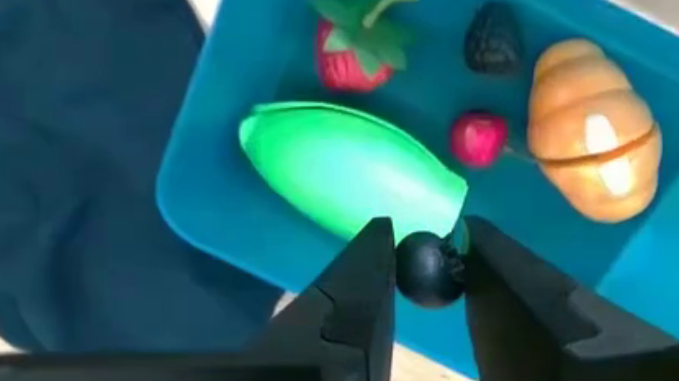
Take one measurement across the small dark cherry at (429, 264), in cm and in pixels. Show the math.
Real size ≈ 1.4 cm
Endpoints: (429, 233), (429, 306)
Size in pixels = 306 - 233 = 73 px
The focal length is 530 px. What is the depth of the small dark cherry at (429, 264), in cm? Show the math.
Distance from the camera = focal length · real size / size in pixels = 530 · 1.4 / 73 = 10.2 cm
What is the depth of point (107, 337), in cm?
25.0
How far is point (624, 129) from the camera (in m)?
0.180
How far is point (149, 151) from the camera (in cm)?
22.2
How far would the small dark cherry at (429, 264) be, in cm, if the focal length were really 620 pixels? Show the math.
Distance from the camera = focal length · real size / size in pixels = 620 · 1.4 / 73 = 11.9 cm
